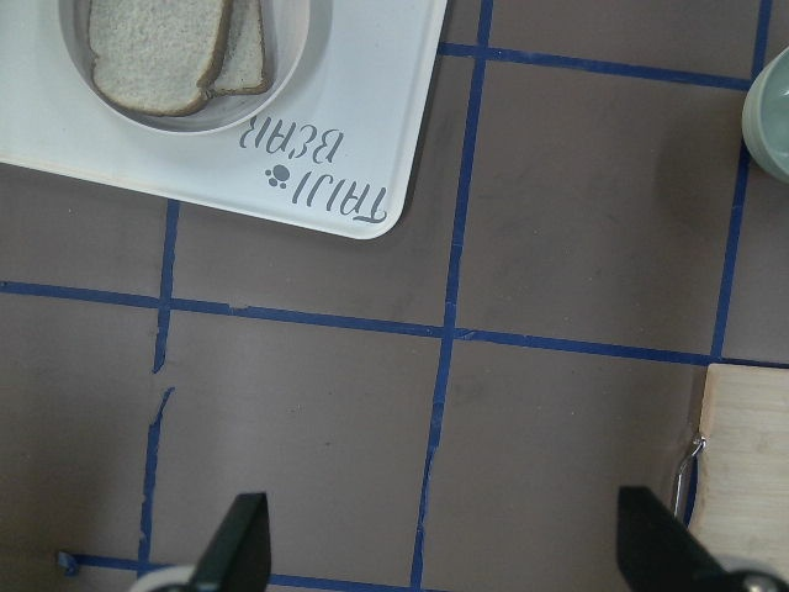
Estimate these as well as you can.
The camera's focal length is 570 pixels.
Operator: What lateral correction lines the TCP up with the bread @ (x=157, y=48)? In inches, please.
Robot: left by 7.8in
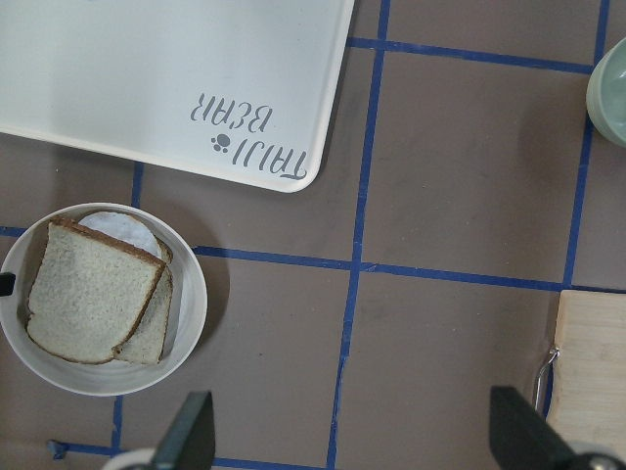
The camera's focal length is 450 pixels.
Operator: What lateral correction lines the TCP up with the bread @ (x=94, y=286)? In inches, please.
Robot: left by 9.2in
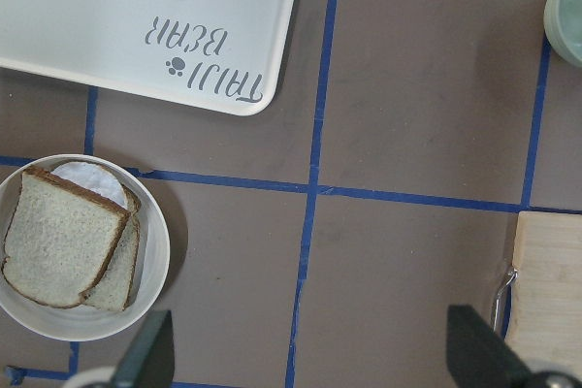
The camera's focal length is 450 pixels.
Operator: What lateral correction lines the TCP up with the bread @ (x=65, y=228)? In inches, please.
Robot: left by 8.7in
